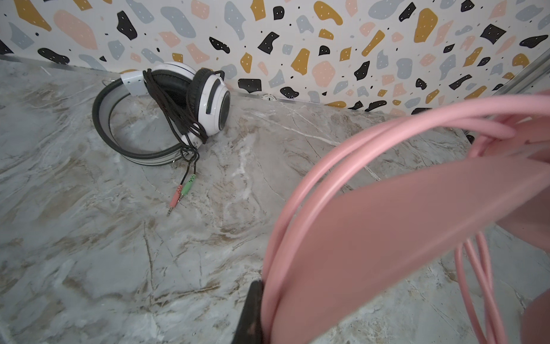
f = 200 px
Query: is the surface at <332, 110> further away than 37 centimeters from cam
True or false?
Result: true
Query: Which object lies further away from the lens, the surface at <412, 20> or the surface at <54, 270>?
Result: the surface at <412, 20>
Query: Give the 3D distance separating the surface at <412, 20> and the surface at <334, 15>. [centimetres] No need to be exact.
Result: 16 centimeters
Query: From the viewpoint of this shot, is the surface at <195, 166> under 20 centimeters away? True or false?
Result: false
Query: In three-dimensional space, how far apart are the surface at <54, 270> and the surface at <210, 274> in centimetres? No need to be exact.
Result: 18 centimeters
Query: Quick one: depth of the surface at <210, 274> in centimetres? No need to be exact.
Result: 27 centimeters
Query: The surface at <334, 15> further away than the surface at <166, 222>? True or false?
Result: true
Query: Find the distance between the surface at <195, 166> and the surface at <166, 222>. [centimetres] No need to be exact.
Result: 9 centimeters
